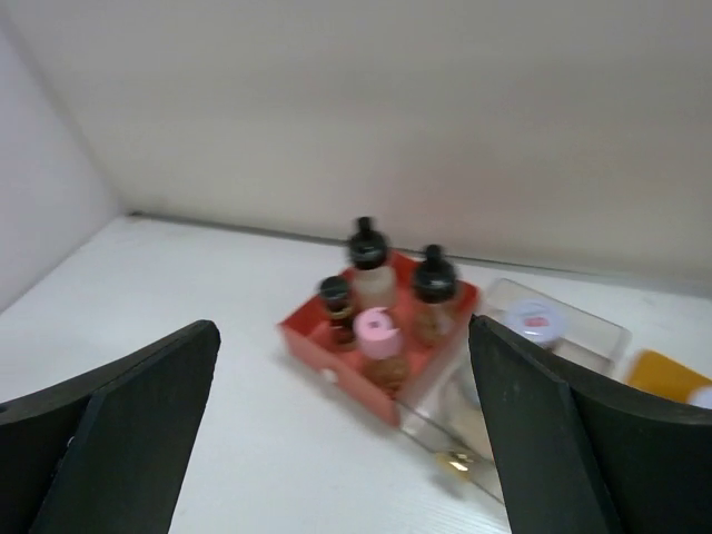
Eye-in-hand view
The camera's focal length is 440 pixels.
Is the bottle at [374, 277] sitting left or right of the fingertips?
right

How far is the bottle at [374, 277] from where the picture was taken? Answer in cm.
57.3 cm

